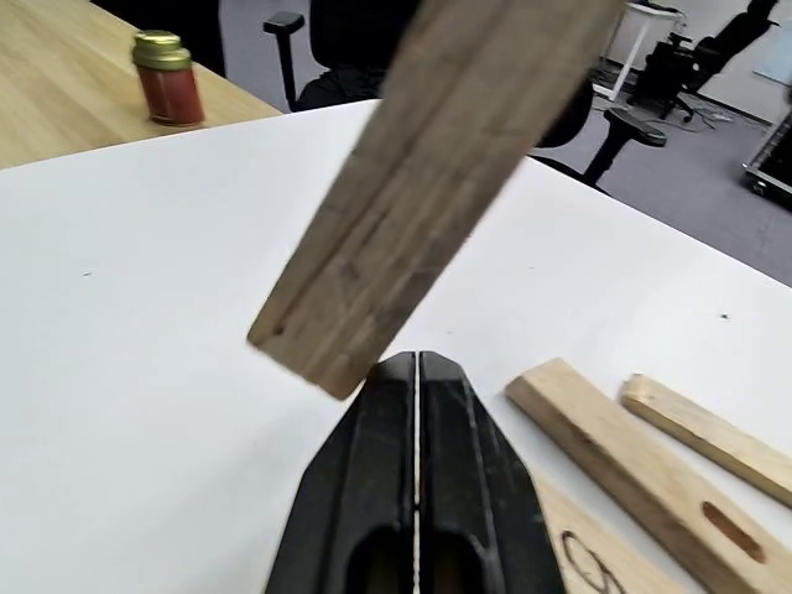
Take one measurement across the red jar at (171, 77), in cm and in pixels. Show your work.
Actual size ≈ 5.3 cm
Edges: (141, 85), (193, 73)
Apparent size = √((193 - 141)² + (85 - 73)²) = 53 px
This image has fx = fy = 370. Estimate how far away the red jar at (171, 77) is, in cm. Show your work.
Distance = focal length × actual size / apparent size = 370 × 5.3 / 53 = 37.0 cm
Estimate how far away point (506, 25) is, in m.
0.07
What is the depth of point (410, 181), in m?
0.08
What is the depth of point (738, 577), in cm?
14.9
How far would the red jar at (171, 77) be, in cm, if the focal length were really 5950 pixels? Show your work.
Distance = focal length × actual size / apparent size = 5950 × 5.3 / 53 = 595.0 cm
